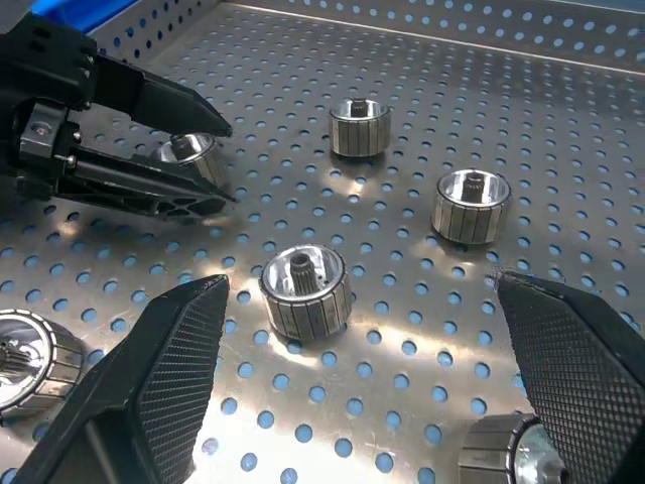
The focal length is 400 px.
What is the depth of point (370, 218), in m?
0.225
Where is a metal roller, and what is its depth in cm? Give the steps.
Pixel: (303, 281)
Endpoints: (294, 246), (321, 337)
Size in the image = √((321 - 294)² + (337 - 246)²) = 95 px
True size ≈ 4.1 cm
Distance = focal length · true size / size in the image = 400 · 4.1 / 95 = 17.3 cm
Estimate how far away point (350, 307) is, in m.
0.174
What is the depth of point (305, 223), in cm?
22.1
